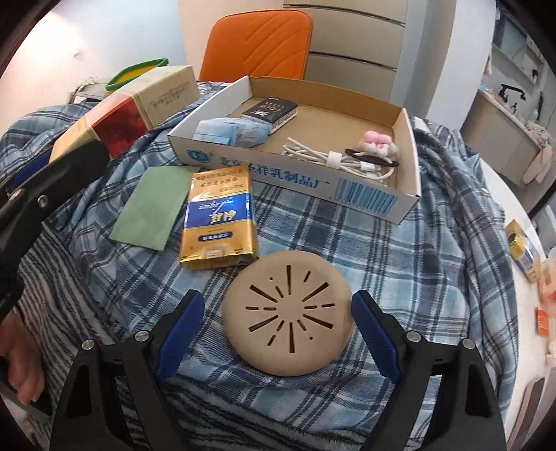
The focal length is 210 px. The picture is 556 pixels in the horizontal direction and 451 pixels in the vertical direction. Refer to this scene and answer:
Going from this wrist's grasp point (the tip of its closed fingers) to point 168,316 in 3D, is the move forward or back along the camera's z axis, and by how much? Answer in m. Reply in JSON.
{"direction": "back", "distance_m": 0.048}

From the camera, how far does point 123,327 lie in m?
0.11

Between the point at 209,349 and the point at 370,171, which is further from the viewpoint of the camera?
the point at 370,171

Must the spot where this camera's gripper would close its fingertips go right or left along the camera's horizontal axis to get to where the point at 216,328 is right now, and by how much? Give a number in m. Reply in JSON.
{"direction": "left", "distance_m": 0.041}

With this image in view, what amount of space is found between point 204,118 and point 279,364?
0.849ft

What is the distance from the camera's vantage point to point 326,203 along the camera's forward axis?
0.18 m

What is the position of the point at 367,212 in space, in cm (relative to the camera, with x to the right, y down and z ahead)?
(7.7, -1.8, 17.3)

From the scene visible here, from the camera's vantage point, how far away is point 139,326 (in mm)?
113

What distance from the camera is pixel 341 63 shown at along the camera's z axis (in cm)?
68.2

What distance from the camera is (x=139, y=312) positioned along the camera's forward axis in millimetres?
122

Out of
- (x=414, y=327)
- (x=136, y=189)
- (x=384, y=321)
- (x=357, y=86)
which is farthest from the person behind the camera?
(x=357, y=86)

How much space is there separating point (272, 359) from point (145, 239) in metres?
0.14

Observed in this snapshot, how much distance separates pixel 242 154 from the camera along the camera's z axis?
169 mm

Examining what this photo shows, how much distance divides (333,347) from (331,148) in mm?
200

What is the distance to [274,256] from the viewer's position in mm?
139

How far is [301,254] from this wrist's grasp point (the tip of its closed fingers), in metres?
0.03

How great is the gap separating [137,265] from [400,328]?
0.597ft

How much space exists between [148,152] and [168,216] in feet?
0.39

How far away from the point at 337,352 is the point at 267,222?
11.1 centimetres

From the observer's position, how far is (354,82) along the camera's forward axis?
0.74 metres

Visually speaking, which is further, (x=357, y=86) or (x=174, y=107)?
(x=357, y=86)

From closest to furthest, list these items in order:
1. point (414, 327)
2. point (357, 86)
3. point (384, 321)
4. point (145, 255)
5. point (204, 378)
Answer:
point (384, 321) → point (204, 378) → point (414, 327) → point (145, 255) → point (357, 86)

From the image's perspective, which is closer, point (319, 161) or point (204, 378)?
point (204, 378)

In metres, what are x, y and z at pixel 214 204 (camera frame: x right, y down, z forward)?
(-0.048, -0.023, 0.158)

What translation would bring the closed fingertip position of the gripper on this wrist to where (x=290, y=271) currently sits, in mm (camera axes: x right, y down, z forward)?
(7, -13, 3)

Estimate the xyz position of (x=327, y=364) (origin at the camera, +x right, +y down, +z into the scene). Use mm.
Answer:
(29, 75, 104)

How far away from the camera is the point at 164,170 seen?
0.639ft
